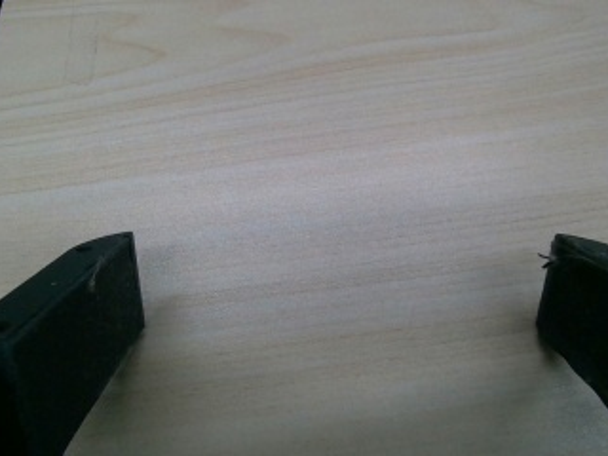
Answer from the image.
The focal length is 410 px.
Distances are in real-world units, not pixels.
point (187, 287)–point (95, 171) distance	5 cm
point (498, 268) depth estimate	10 cm
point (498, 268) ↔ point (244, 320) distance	6 cm
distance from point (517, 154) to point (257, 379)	9 cm
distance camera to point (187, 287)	10 cm
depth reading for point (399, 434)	9 cm
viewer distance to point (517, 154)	12 cm
